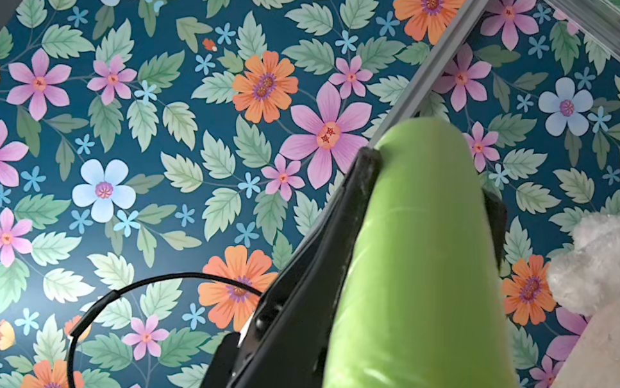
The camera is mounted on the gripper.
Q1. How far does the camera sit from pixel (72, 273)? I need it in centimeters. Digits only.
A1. 74.9

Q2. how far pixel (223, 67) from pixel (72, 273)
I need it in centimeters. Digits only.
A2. 37.2

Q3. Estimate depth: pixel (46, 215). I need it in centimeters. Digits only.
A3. 76.3

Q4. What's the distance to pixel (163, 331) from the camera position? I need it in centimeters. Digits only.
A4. 71.7

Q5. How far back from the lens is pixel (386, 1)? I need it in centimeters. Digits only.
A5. 67.1

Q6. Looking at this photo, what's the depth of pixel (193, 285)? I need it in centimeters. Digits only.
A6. 71.1

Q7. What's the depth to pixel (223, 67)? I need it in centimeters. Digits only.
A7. 71.9

